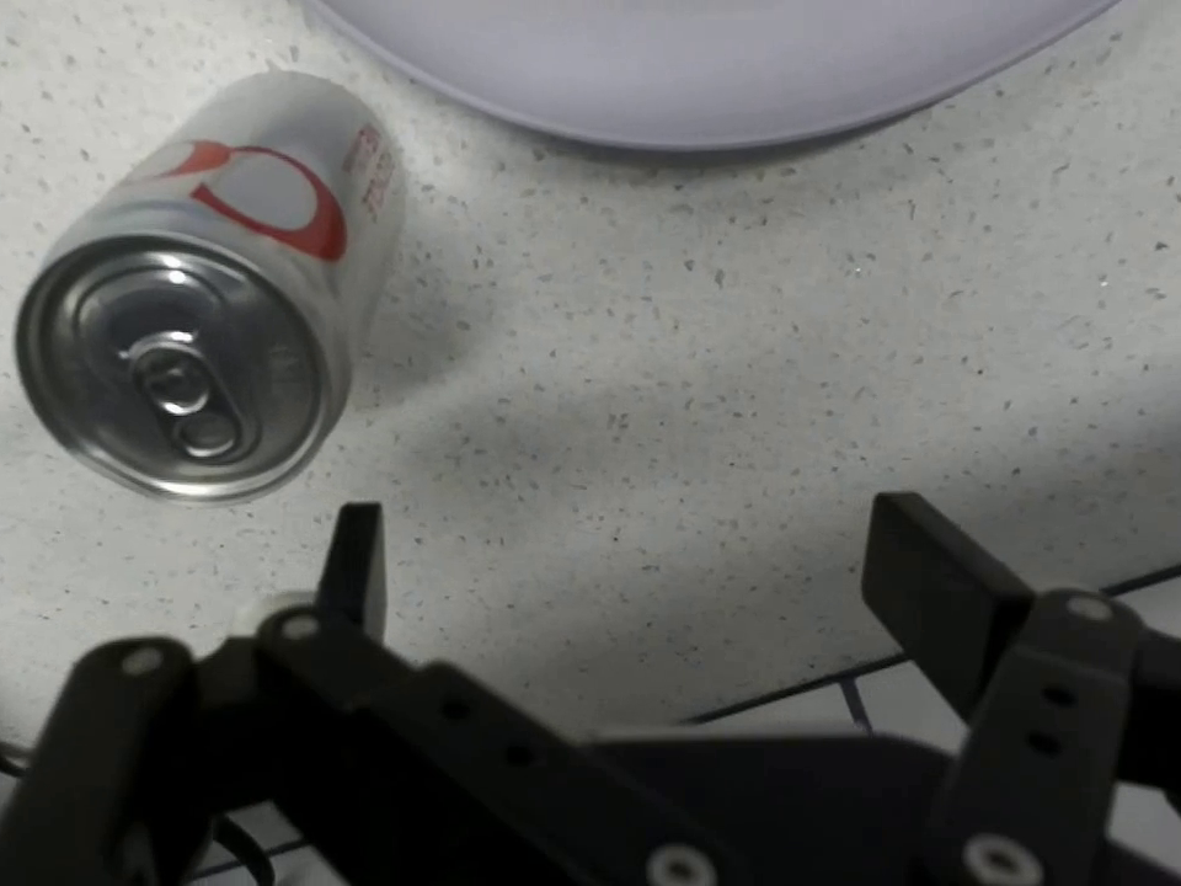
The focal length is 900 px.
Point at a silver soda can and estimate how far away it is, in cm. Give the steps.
Location: (199, 303)
Endpoints: (91, 209), (357, 354)
Span in pixels = √((357 - 91)² + (354 - 209)²) = 303 px
Real span ≈ 4.8 cm
Distance = focal length × real span / span in pixels = 900 × 4.8 / 303 = 14.3 cm
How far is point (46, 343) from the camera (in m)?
0.149
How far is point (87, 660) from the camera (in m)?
0.107
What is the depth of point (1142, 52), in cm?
21.0
